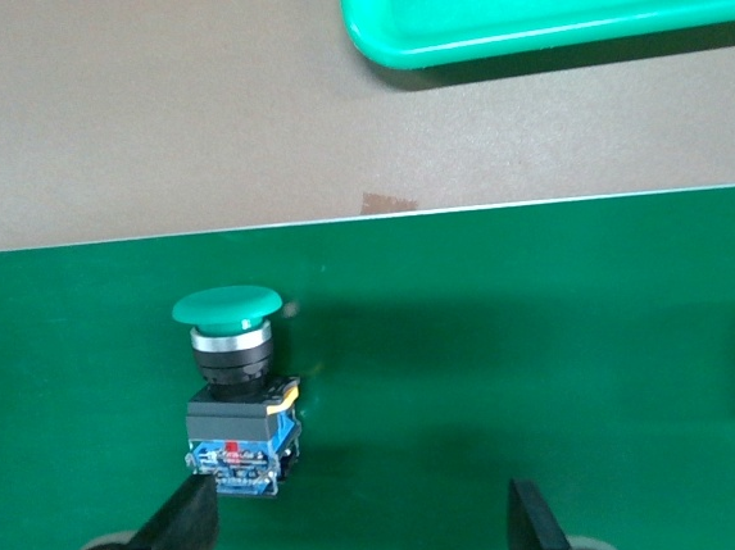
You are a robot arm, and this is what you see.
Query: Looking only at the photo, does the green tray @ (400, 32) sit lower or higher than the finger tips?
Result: Higher
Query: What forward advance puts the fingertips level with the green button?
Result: Roughly 0.9 inches
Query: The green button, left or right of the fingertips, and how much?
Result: 2.0 inches left
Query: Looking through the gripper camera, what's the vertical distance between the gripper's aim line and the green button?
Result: 2.3 inches up
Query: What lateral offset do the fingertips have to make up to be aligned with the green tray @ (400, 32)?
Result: 0.5 inches right
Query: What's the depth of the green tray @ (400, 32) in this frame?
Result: Roughly 9.4 inches
